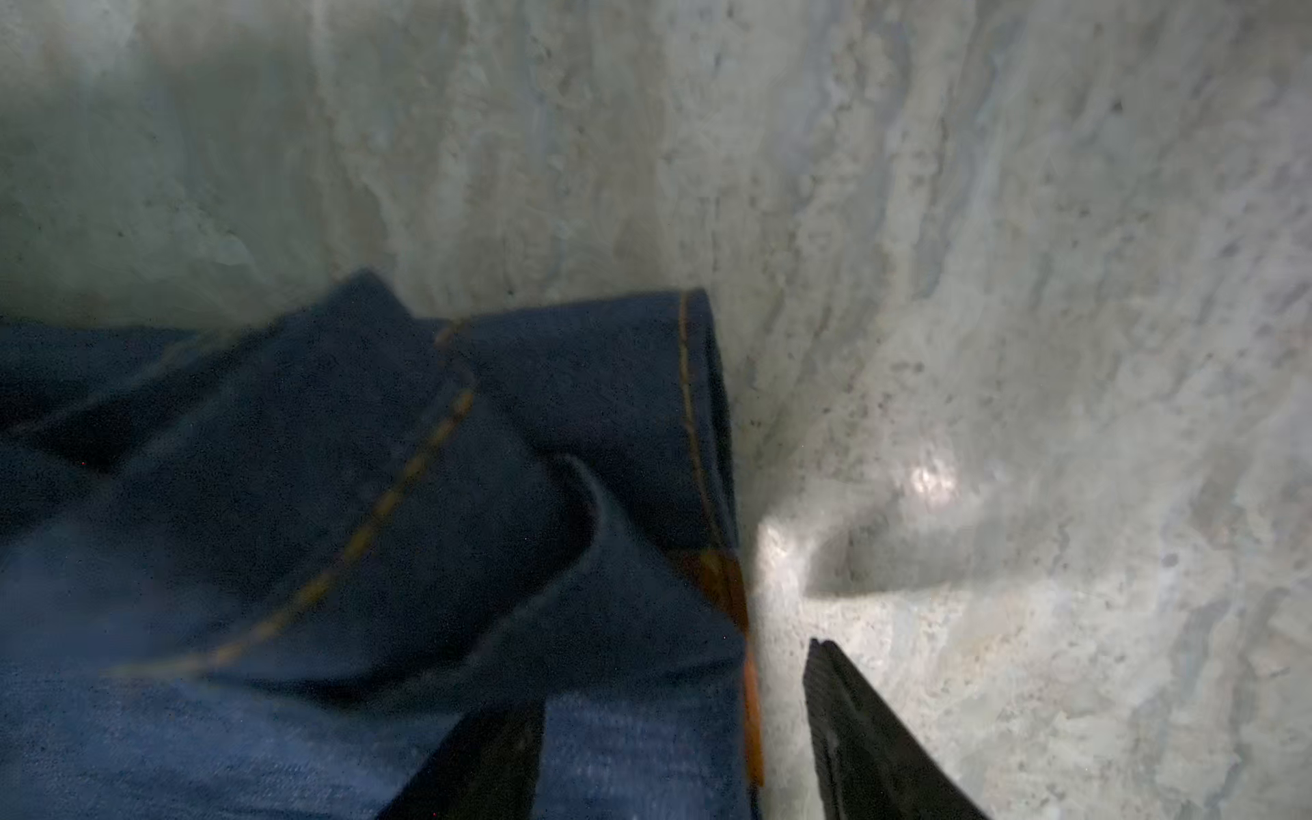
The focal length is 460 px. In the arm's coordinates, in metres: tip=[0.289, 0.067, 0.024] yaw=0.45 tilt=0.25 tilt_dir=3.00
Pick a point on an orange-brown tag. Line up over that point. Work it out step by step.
Orange-brown tag: pixel (723, 575)
Where the gripper would land: (684, 597)
Offset right in the picture ≈ 0.011 m
Offset up in the picture ≈ 0.017 m
Picture right, in the arm's axes = (cos(yaw), sin(yaw)) = (cos(0.45), sin(0.45)) = (0.900, 0.435)
Picture up, in the arm's axes = (-sin(yaw), cos(yaw)) = (-0.435, 0.900)
Move = offset right × picture right + offset up × picture up = 0.011 × (0.900, 0.435) + 0.017 × (-0.435, 0.900) = (0.003, 0.020) m
Goal = tip + move = (0.289, 0.067) + (0.003, 0.020) = (0.292, 0.087) m
Length of the move = √(0.003² + 0.020²) = 0.02022 m
Lined up before the move (within 0.02 m)? 0.02022 ≥ 0.02, so no
